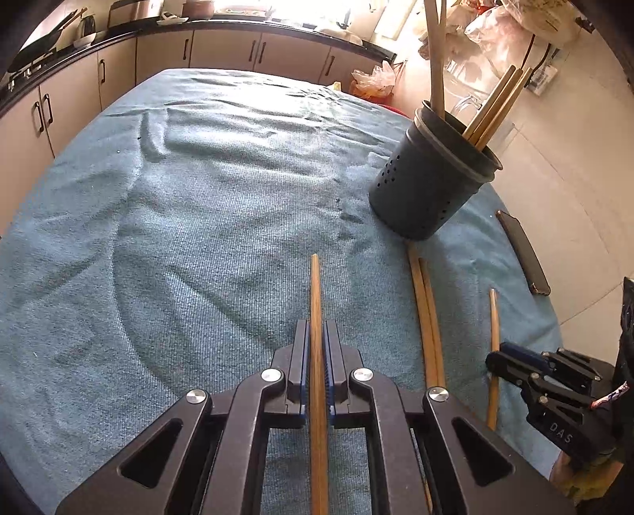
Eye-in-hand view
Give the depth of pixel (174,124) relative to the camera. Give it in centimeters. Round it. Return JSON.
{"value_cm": 19}
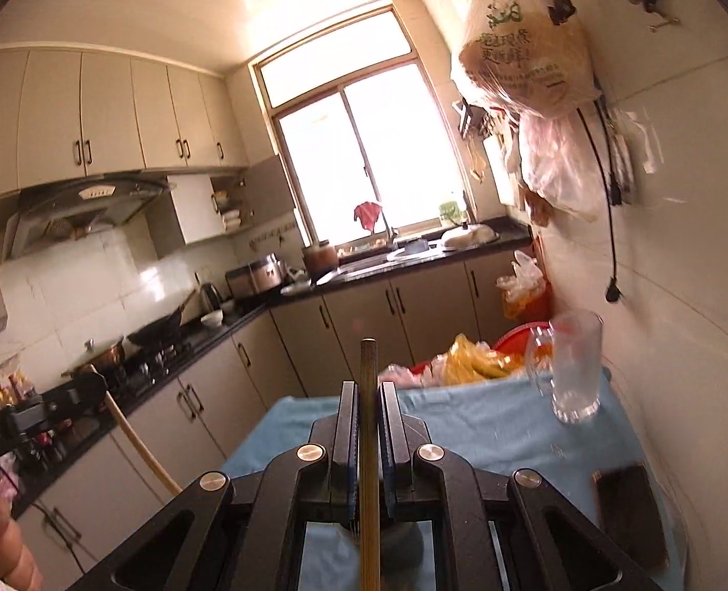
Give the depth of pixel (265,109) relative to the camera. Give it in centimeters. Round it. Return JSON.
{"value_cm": 198}
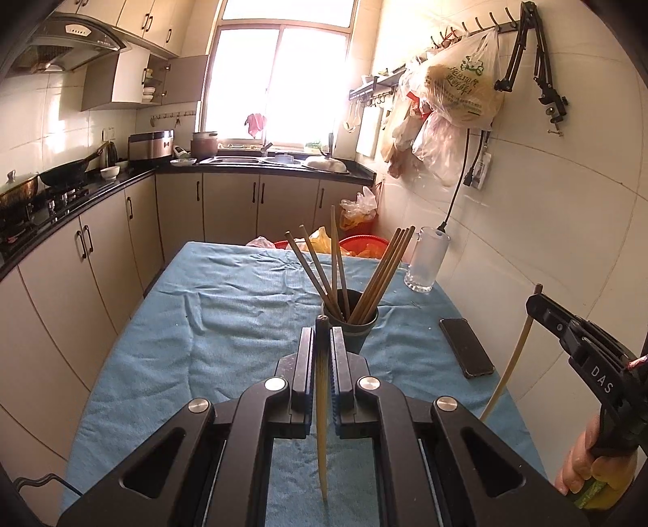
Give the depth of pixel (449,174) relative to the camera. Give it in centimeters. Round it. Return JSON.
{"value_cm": 70}
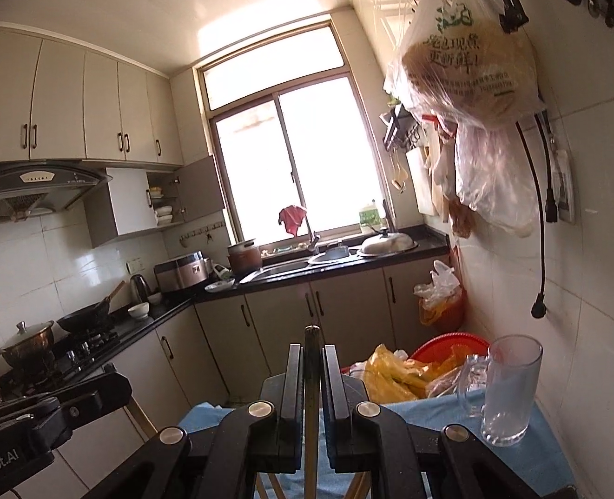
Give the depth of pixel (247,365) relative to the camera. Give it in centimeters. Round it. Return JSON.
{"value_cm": 160}
